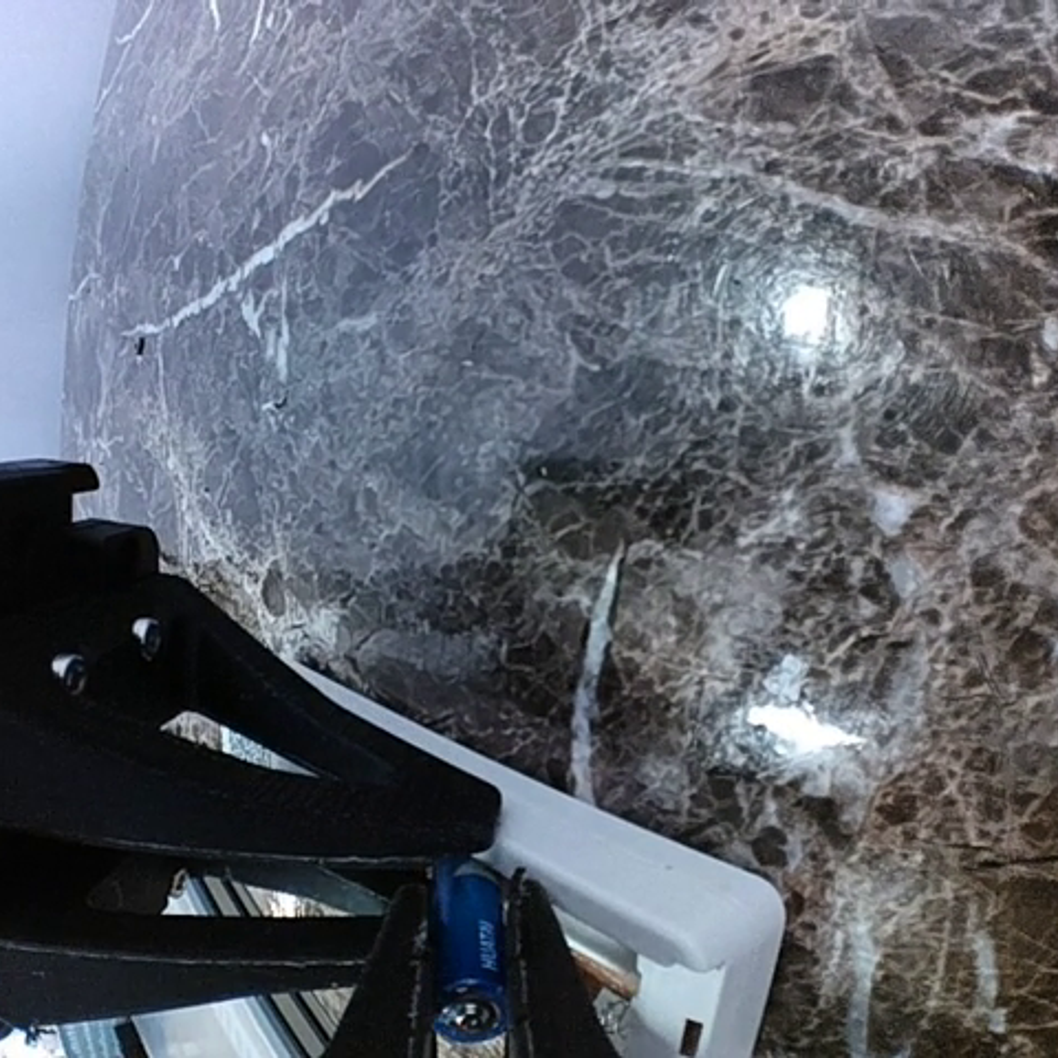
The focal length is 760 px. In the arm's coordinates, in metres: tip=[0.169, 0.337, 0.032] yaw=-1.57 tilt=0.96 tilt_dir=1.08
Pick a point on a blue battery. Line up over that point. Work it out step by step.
Blue battery: pixel (470, 935)
Spot straight below the gripper: (469, 913)
Gap right in the picture ≈ 0.007 m
Gap up in the picture ≈ 0.002 m
Picture right, in the arm's axes = (cos(yaw), sin(yaw)) = (cos(-1.57), sin(-1.57)) = (0.001, -1.000)
Picture up, in the arm's axes = (-sin(yaw), cos(yaw)) = (1.000, 0.001)
Move = gap right × picture right + gap up × picture up = 0.007 × (0.001, -1.000) + 0.002 × (1.000, 0.001) = (0.002, -0.007) m
Goal = tip + move = (0.169, 0.337) + (0.002, -0.007) = (0.171, 0.330) m
Length of the move = √(0.002² + (-0.007)²) = 0.007 m
Lined up before moving (within 0.02 m)? 0.007 < 0.02, so yes
